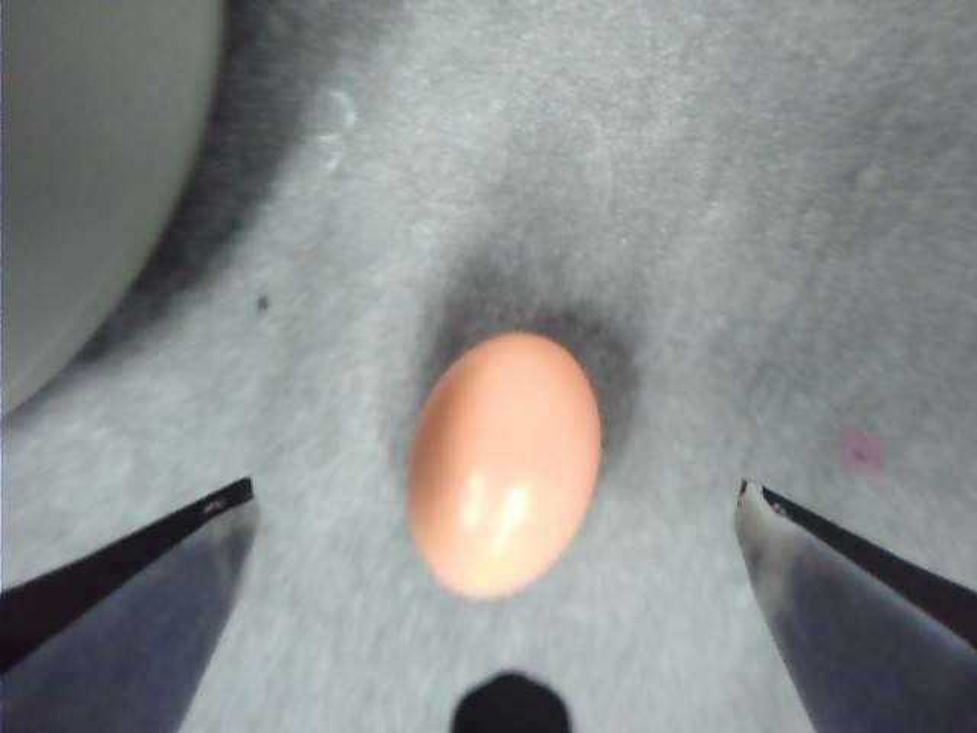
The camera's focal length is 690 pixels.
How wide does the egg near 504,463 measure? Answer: 1.7 inches.
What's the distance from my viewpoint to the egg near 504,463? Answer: 5.8 inches.
